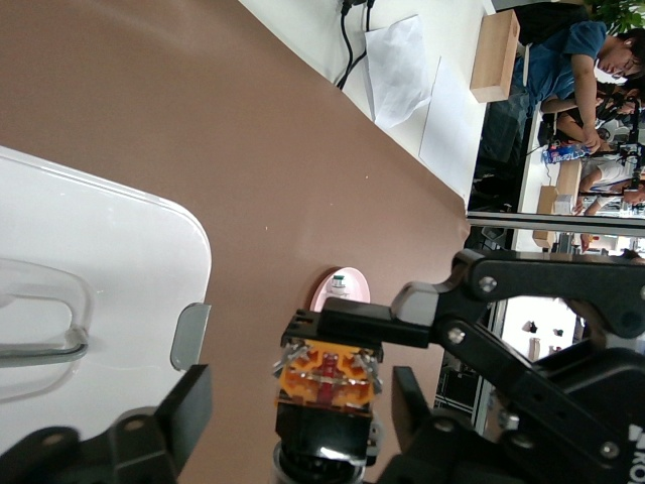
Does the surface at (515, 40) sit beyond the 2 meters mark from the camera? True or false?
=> false
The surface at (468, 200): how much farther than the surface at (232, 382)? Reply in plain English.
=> 0.693 meters farther.
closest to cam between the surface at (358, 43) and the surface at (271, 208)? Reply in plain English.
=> The surface at (271, 208) is closest.
